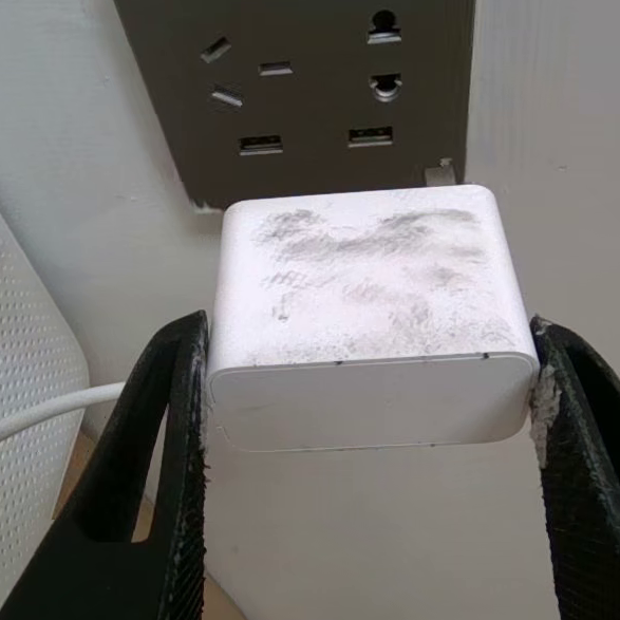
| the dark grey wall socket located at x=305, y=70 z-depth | 16.4 centimeters. |
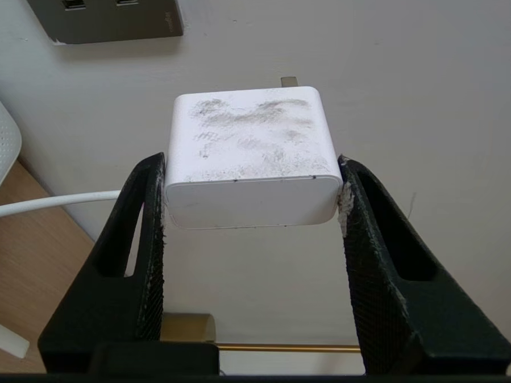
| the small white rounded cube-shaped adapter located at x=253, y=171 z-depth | 11.8 centimeters. |
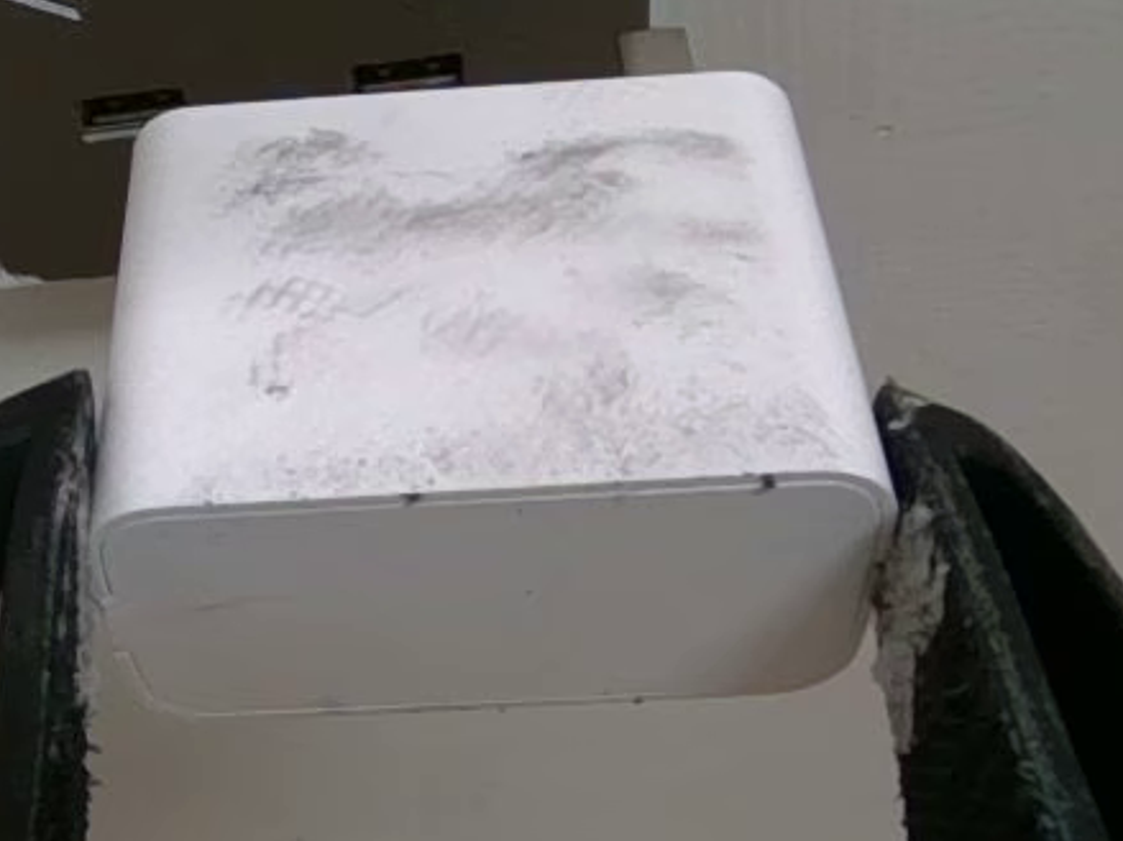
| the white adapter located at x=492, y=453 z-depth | 11.7 centimeters. |
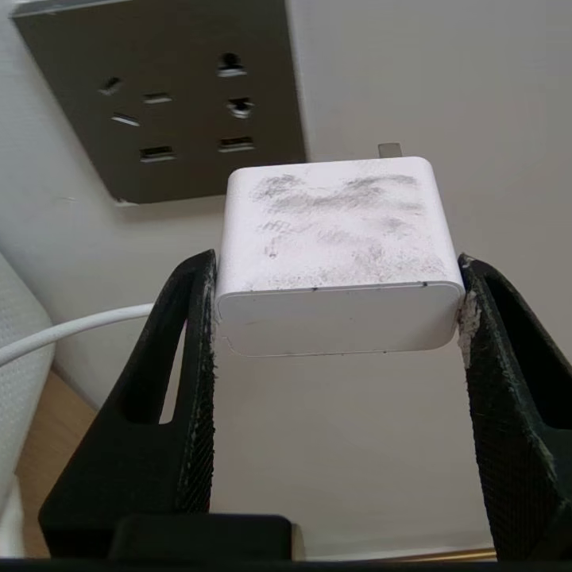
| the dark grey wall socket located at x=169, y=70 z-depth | 16.0 centimeters. |
